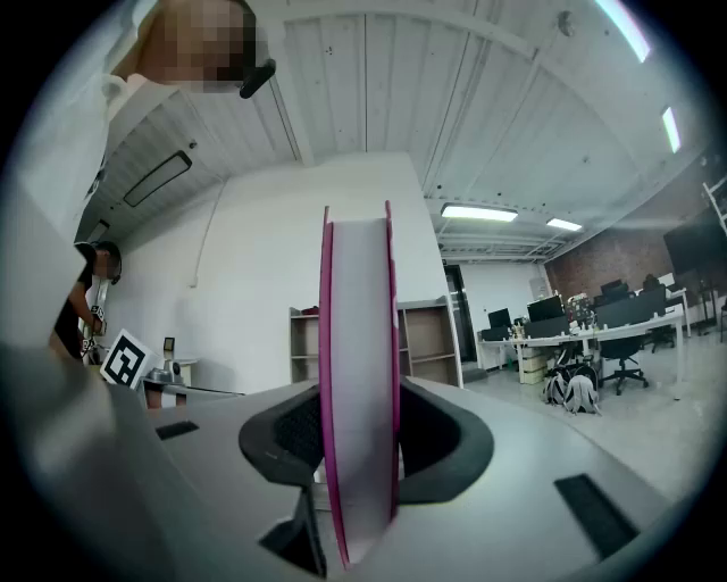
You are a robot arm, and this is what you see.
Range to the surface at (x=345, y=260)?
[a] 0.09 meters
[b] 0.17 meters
[a] 0.09 meters
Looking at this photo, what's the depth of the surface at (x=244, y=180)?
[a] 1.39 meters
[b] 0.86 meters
[a] 1.39 meters
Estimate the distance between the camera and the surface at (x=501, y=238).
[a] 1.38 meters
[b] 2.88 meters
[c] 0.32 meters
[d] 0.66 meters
[b] 2.88 meters
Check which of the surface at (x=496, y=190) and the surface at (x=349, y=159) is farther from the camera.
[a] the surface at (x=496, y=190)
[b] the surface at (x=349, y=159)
[a] the surface at (x=496, y=190)
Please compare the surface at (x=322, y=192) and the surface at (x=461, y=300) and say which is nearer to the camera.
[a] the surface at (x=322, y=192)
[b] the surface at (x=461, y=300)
[a] the surface at (x=322, y=192)
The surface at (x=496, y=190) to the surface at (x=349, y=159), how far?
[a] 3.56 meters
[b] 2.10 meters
[b] 2.10 meters
